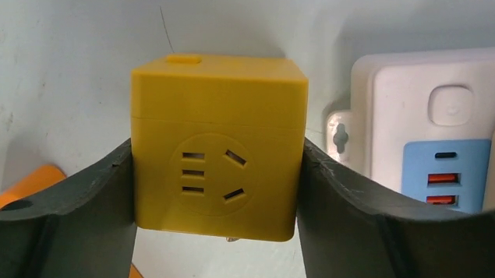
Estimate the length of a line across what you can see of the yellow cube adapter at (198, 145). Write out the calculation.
Real span ≈ 5.6 cm
Edges: (132, 142), (302, 151)
Span in pixels = √((302 − 132)² + (151 − 142)²) = 170 px
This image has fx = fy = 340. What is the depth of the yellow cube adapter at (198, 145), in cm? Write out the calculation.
Distance from the camera = focal length × real span ÷ span in pixels = 340 × 5.6 ÷ 170 = 11.2 cm
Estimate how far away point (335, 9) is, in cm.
15.4
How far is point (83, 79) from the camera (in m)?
0.174
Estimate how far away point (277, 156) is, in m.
0.109
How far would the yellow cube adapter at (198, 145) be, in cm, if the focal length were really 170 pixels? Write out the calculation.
Distance from the camera = focal length × real span ÷ span in pixels = 170 × 5.6 ÷ 170 = 5.6 cm
